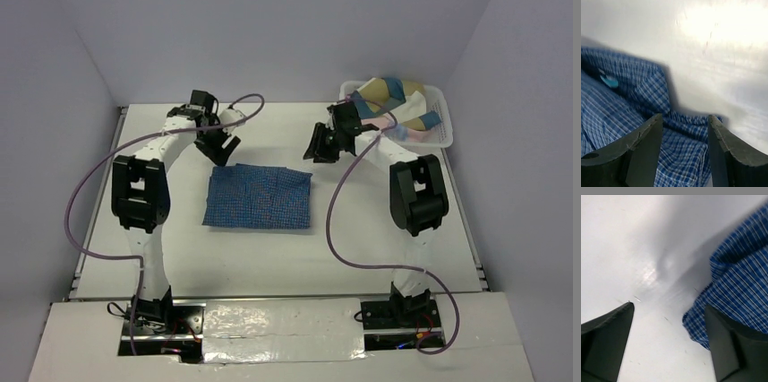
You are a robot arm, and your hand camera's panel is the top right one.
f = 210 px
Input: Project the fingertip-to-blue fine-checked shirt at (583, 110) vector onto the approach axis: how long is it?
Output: 0.054 m
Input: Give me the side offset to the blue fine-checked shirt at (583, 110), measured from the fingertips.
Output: left: 0.120 m
